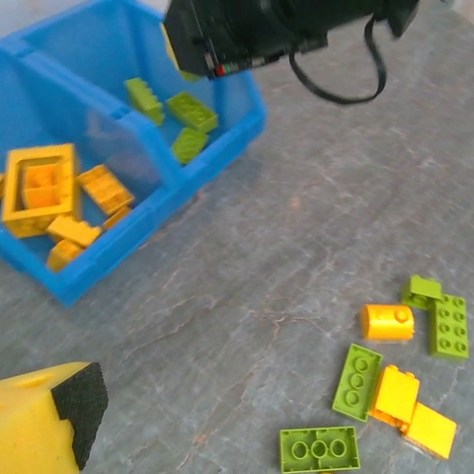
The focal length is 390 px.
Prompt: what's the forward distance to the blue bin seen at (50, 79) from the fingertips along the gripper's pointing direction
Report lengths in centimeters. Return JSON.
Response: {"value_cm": 33.5}

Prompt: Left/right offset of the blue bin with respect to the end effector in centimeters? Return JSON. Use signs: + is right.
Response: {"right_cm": -24.0}

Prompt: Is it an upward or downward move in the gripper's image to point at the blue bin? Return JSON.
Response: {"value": "up"}

